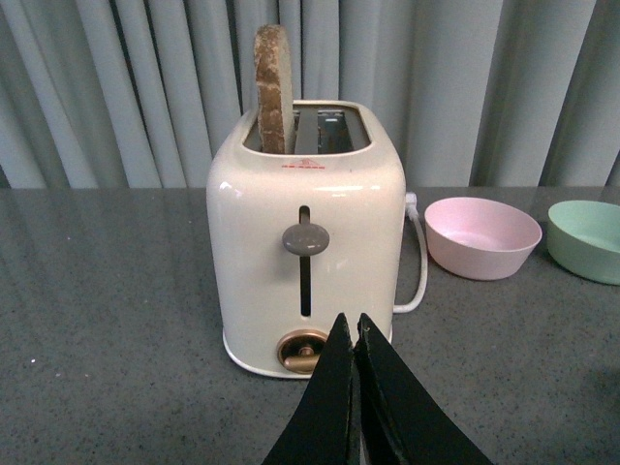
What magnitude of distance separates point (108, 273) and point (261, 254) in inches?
10.21

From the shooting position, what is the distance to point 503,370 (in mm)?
295

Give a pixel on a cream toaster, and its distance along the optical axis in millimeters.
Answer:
(306, 233), 194 millimeters

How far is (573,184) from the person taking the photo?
0.603 m

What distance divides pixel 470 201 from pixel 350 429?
0.443m

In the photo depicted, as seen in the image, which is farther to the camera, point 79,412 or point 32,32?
point 32,32

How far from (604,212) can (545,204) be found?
0.323ft

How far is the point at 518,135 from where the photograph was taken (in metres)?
0.557

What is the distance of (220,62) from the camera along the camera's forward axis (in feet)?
1.616

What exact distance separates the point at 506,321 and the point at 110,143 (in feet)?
1.871

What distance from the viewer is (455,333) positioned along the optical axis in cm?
32.9

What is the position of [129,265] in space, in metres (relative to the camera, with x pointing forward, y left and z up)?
(0.416, 0.195, -0.030)

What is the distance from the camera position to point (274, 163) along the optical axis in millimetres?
224

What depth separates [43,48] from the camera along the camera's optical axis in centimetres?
49.3

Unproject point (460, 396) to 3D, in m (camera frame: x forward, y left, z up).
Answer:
(0.276, -0.108, -0.114)

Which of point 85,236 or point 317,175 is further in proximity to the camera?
point 85,236

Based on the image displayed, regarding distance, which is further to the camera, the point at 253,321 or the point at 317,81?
the point at 317,81

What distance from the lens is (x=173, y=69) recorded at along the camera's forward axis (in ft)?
1.630
